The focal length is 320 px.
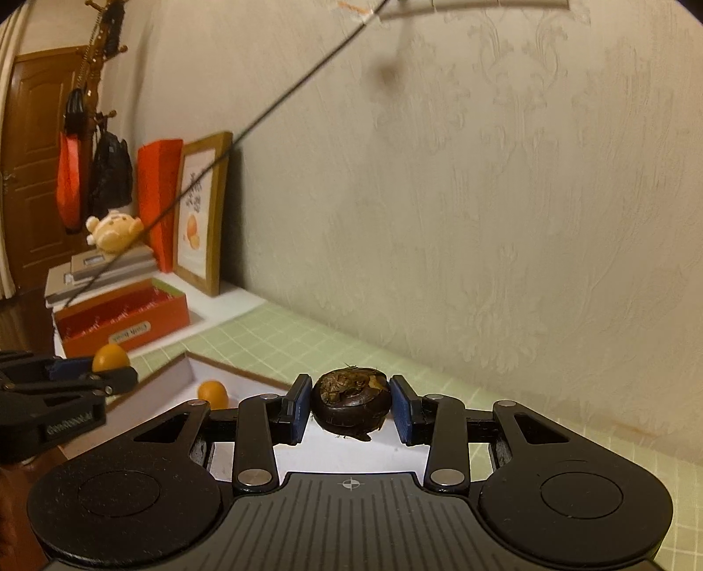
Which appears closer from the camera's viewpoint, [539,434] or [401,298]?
[539,434]

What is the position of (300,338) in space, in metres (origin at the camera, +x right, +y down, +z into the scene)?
(-0.077, 0.054, 0.496)

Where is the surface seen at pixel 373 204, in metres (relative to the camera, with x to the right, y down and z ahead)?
(0.030, -0.138, 0.446)

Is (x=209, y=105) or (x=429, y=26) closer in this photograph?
(x=429, y=26)

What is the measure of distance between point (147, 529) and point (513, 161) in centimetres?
39.6

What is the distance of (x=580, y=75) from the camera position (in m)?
0.218

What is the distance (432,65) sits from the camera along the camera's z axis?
0.321 m

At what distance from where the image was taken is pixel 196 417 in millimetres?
78

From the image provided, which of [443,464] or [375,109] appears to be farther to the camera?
[375,109]

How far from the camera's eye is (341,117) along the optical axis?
0.431m

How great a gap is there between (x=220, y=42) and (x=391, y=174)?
1.965ft

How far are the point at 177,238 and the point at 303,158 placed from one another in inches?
18.00

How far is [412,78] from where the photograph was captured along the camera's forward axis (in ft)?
1.127

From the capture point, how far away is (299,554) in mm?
38

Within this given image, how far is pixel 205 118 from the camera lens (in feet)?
2.166

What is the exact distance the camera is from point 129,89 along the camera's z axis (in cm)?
105.6

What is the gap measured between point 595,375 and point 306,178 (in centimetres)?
50.9

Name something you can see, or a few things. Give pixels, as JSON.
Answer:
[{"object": "dark water chestnut", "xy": [352, 403]}]
